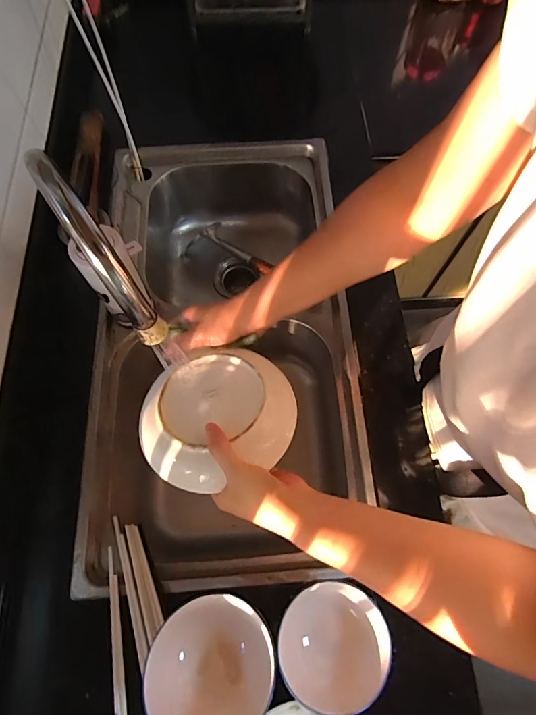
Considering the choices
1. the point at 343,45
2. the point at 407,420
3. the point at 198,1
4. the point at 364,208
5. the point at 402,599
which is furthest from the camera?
the point at 343,45

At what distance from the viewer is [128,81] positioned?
3.151 ft

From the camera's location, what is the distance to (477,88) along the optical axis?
11.45 inches

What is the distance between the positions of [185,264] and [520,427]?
29.49 inches

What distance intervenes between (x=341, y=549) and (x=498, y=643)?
0.411 ft

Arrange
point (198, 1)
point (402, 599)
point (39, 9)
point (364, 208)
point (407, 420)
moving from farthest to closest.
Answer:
point (198, 1) > point (39, 9) > point (407, 420) > point (364, 208) > point (402, 599)

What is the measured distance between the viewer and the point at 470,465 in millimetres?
456

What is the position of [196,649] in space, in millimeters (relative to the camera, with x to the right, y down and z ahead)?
(-73, 301, 438)

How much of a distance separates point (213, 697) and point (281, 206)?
81.2cm

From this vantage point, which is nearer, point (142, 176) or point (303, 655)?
point (303, 655)

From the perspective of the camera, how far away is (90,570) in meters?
0.544

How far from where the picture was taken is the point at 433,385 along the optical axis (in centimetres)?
50.9

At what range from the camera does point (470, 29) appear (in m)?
0.950

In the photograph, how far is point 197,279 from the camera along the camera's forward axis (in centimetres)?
92.0

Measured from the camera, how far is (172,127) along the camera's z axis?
1.081 m

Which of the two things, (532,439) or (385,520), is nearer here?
(532,439)

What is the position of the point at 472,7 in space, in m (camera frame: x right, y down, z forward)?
(0.471, -0.805, 0.916)

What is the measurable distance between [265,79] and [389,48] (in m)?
0.364

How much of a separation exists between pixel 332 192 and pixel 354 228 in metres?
0.433

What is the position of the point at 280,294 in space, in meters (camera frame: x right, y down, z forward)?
(0.015, -0.072, 0.464)

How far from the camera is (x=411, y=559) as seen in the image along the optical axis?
0.334m

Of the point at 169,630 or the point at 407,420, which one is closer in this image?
the point at 169,630

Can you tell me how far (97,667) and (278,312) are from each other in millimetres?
553
